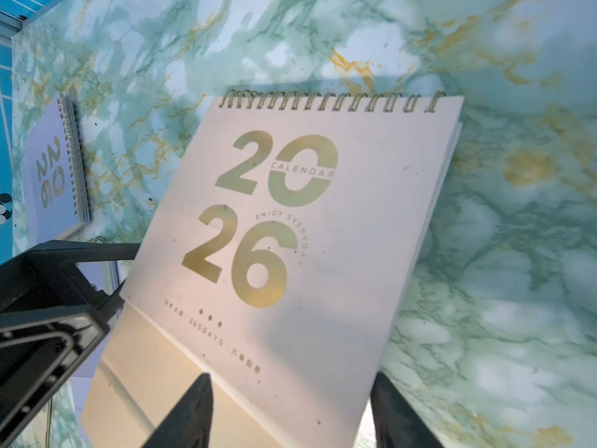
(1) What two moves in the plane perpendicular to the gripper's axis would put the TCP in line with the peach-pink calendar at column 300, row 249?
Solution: To center the peach-pink calendar at column 300, row 249 on the tool axis, the gripper moves 0.2 in right and 1.2 in up.
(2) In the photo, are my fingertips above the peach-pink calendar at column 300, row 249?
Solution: No.
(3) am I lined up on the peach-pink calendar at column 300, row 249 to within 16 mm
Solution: No.
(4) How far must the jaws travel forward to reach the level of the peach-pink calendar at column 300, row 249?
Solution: In the gripper's forward direction, the gap from the tips to the peach-pink calendar at column 300, row 249 measures 1.5 in.
